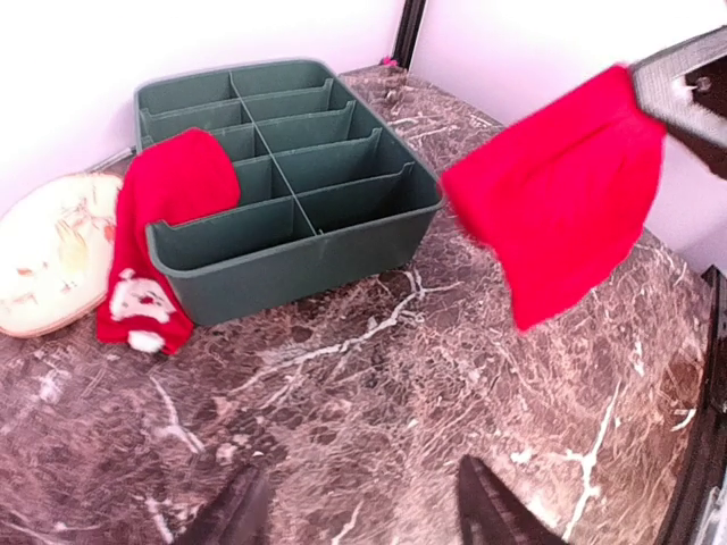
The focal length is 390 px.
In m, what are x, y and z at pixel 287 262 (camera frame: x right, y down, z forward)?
(-0.046, -0.008, 0.268)

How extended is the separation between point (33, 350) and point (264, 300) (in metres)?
0.22

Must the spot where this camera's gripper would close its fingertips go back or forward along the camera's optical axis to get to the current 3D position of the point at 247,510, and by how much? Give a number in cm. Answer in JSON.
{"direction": "back", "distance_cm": 1.9}

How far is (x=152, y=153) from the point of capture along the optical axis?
0.28m

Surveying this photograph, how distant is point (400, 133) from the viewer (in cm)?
51.6

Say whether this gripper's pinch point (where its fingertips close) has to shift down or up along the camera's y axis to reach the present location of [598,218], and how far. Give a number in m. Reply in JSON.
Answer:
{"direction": "up", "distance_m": 0.070}

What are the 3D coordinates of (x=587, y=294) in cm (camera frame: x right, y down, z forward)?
(26.0, 2.3, 38.1)

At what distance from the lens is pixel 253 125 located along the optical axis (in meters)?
0.36

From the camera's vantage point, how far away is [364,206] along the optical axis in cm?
35.2

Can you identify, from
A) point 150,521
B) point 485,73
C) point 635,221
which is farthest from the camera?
point 485,73

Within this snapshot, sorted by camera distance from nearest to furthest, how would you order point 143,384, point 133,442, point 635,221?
point 635,221 → point 133,442 → point 143,384

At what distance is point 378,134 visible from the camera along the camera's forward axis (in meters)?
0.37

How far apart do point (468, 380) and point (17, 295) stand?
0.41 metres

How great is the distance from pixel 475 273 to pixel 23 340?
43.4 centimetres

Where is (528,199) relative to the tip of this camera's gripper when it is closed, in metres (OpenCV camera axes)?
(0.052, -0.075, 0.021)

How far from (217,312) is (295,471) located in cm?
13.0

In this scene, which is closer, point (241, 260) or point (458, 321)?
point (241, 260)

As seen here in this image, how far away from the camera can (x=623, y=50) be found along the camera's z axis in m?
0.44

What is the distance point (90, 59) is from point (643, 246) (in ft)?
2.50

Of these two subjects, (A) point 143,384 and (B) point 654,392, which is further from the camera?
(B) point 654,392

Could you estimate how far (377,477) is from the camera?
0.808 feet

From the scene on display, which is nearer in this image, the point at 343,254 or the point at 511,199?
the point at 511,199

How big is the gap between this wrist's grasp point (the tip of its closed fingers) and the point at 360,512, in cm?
17.6

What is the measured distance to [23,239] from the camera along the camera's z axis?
30.2 cm

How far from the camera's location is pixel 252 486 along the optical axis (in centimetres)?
7.8

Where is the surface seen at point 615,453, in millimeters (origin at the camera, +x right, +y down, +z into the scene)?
(233, 161, 269)

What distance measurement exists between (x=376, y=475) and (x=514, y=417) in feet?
0.41
